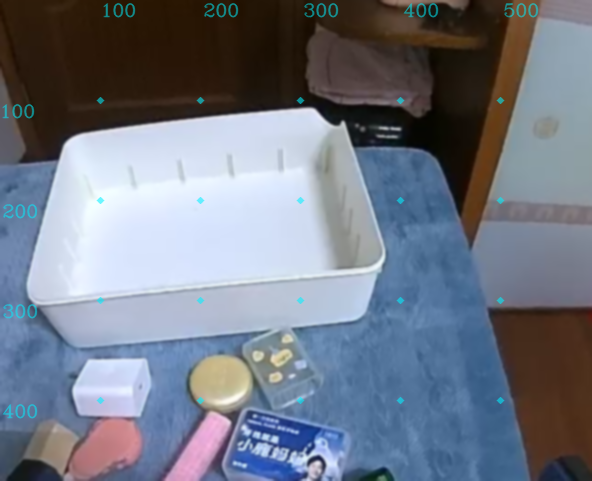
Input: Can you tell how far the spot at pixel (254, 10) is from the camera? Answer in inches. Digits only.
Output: 56.6
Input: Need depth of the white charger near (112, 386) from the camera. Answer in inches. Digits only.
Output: 17.1
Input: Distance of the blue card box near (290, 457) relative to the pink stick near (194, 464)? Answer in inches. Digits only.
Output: 3.0
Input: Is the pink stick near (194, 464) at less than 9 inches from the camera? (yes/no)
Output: No.
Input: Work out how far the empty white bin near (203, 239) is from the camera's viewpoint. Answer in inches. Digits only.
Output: 23.7
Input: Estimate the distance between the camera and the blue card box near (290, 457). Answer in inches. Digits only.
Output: 15.8
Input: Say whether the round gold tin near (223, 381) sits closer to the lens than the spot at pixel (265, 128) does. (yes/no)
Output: Yes.
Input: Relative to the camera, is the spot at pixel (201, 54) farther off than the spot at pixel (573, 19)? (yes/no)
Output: Yes.
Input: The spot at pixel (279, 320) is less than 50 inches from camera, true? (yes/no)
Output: Yes.
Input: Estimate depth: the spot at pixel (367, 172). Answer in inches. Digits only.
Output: 26.6
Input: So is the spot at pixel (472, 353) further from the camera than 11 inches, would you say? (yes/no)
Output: Yes.
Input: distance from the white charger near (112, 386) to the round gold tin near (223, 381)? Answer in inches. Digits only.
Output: 3.7
